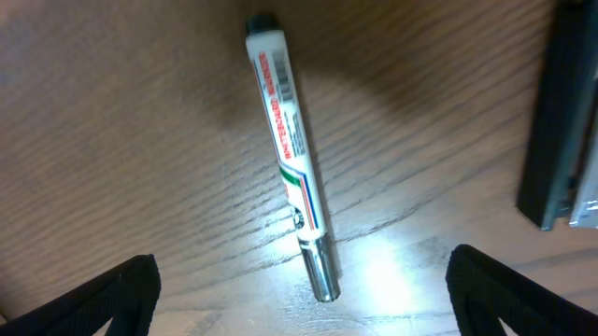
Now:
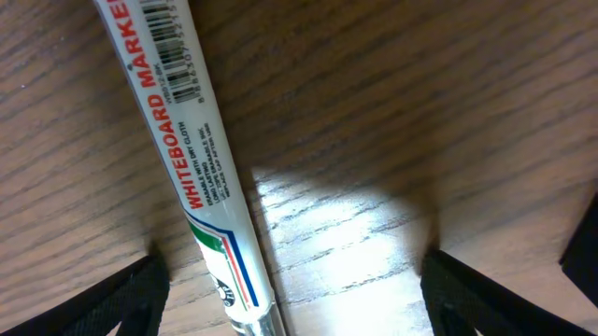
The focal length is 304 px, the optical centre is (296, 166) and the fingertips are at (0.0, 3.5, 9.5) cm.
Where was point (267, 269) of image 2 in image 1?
[323, 210]
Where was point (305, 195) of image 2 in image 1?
[345, 161]
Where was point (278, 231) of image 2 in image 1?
[330, 185]
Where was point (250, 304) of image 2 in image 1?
[313, 226]
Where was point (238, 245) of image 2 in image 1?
[308, 184]
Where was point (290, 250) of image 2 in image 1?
[337, 200]
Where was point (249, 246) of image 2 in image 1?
[314, 188]
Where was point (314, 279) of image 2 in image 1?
[351, 221]
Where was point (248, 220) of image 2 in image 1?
[313, 171]
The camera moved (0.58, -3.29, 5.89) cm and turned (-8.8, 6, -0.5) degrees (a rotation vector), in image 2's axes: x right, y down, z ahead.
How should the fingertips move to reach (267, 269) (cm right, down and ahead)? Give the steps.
In image 1: (323, 210)
Lens distortion: small
Without the rotation = (323, 210) rotated by (8.8, -6, 0.5) degrees = (291, 163)
Disparity in y = 163 - 269 = -106 px
Pixels from centre = 163 - 166 = -3 px
Depth = (focal length × move down - pixels from centre × move ahead) / disparity = (304 × (-3.29) - (-3) × 5.89) / (-106) = (-1000.16 - (-17.67)) / (-106) = -982.49 / (-106) = 9.3 cm
Right of the camera = (x - centre x) × depth / focal length = (267 - 296) × 9.3 / 304 = -0.9 cm
Down from the camera = (y - centre y) × depth / focal length = (269 - 166) × 9.3 / 304 = 3.2 cm
Offset = (right, down, depth) - fingertips = (-0.9, 3.2, 9.3) - (0.0, 3.5, 9.5) = (-0.9, -0.3, -0.2) cm
Between the fingers? yes
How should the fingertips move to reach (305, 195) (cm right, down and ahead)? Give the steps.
In image 1: (345, 161)
Lens distortion: small
Without the rotation = (345, 161) rotated by (8.8, -6, 0.5) degrees = (313, 114)
Disparity in y = 114 - 195 = -81 px
Pixels from centre = 114 - 166 = -52 px
Depth = (focal length × move down - pixels from centre × move ahead) / disparity = (304 × (-3.29) - (-52) × 5.89) / (-81) = (-1000.16 - (-306.28)) / (-81) = -693.88 / (-81) = 8.6 cm
Right of the camera = (x - centre x) × depth / focal length = (305 - 296) × 8.6 / 304 = 0.3 cm
Down from the camera = (y - centre y) × depth / focal length = (195 - 166) × 8.6 / 304 = 0.8 cm
Offset = (right, down, depth) - fingertips = (0.3, 0.8, 8.6) - (0.0, 3.5, 9.5) = (0.3, -2.7, -0.9) cm
Between the fingers? no
